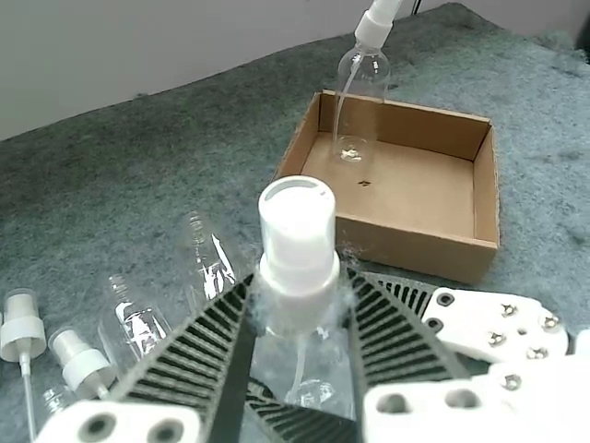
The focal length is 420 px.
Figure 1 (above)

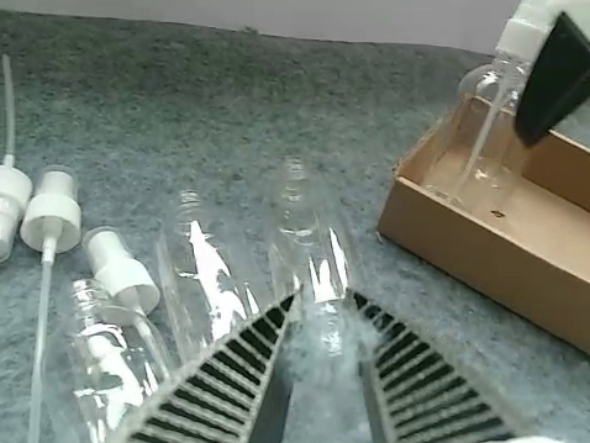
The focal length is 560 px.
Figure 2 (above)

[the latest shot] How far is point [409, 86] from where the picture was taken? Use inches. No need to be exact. Around 19 inches.
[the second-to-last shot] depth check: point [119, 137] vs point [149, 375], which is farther Point [119, 137].
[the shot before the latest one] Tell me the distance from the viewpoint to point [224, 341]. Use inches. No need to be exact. Around 4 inches.
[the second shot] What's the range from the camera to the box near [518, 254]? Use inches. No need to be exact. Around 11 inches.
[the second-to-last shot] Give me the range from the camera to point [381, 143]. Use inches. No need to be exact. Around 16 inches.
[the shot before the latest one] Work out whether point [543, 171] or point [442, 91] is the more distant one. Point [442, 91].
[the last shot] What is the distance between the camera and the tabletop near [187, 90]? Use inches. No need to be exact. Around 15 inches.
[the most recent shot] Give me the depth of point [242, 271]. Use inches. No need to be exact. Around 11 inches.
